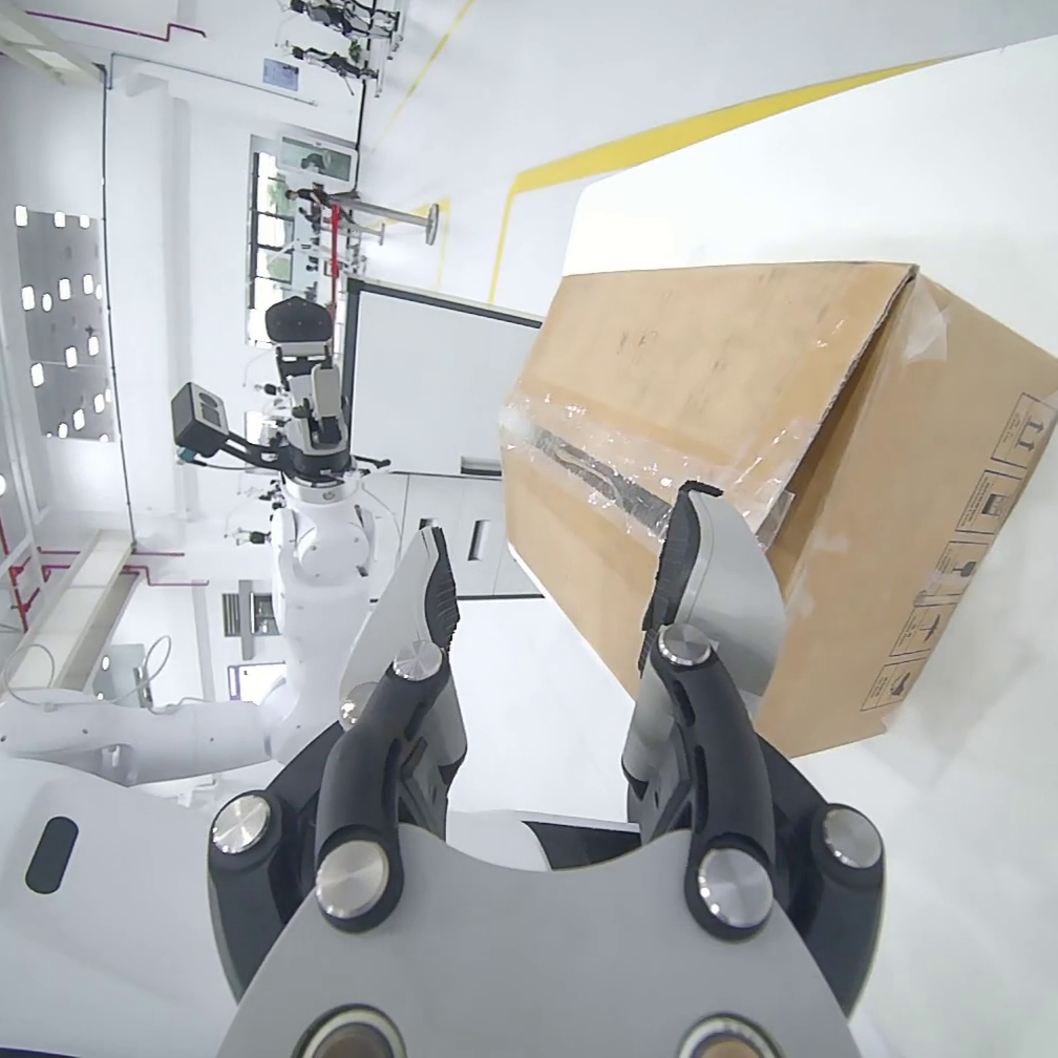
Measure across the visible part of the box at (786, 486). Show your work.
Physical size ~ 34.6 cm
Edge pixels: (530, 354), (970, 581)
Size in the image = sqrt((970 - 530)**2 + (581 - 354)**2) = 495 px
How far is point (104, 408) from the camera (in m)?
5.054
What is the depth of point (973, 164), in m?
0.292
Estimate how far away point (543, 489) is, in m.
0.404
